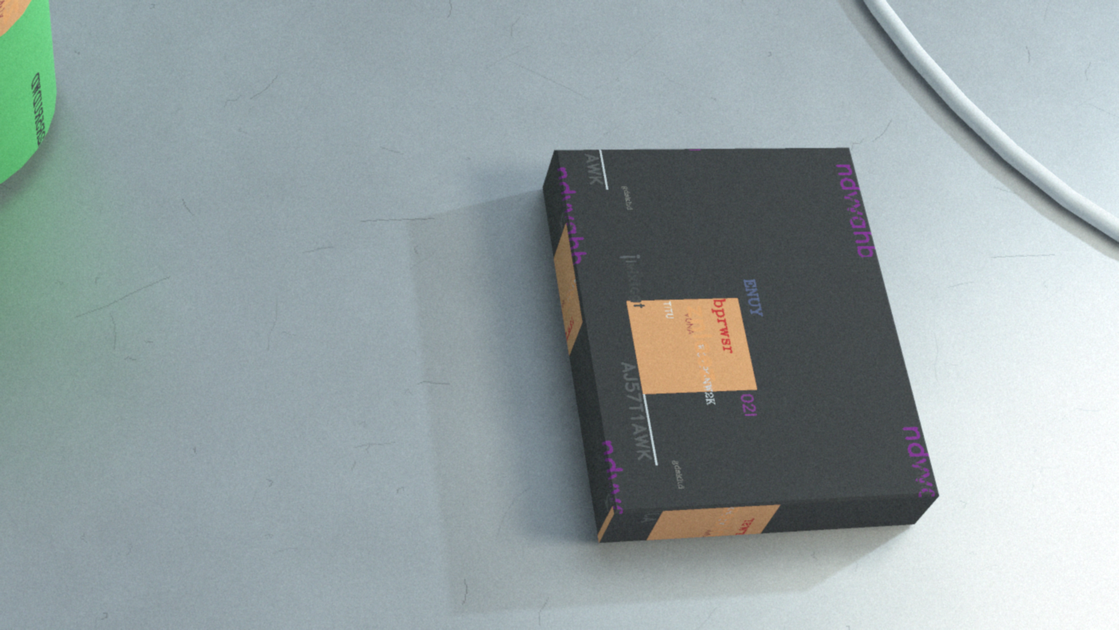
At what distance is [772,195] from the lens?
55.2cm

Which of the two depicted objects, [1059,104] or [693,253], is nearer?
[693,253]

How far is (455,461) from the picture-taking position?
1.680ft

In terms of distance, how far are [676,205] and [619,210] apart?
18 millimetres

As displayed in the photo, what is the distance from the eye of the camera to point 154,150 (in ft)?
1.79

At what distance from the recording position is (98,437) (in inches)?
19.53

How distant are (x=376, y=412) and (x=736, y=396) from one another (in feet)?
0.34

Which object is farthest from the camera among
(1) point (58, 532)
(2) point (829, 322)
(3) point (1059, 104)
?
(3) point (1059, 104)

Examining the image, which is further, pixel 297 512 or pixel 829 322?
pixel 829 322

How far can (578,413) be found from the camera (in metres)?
0.53

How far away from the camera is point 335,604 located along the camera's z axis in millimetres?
484

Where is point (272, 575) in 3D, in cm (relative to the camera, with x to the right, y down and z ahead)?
(-7.7, 7.0, 48.5)

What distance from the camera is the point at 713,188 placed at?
21.64 inches

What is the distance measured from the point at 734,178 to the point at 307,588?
180 millimetres

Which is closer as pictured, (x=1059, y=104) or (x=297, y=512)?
(x=297, y=512)

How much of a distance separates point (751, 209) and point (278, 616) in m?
0.19

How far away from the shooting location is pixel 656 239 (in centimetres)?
53.6

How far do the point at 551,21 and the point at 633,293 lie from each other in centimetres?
11.9

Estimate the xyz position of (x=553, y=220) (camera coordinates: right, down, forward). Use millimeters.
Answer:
(-2, -29, 550)

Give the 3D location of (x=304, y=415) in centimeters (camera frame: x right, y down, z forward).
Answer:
(-7.2, 2.8, 51.1)

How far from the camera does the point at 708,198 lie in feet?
1.80

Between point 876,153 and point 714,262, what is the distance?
9.2 cm

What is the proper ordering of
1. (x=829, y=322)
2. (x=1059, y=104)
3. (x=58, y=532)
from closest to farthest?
(x=58, y=532)
(x=829, y=322)
(x=1059, y=104)
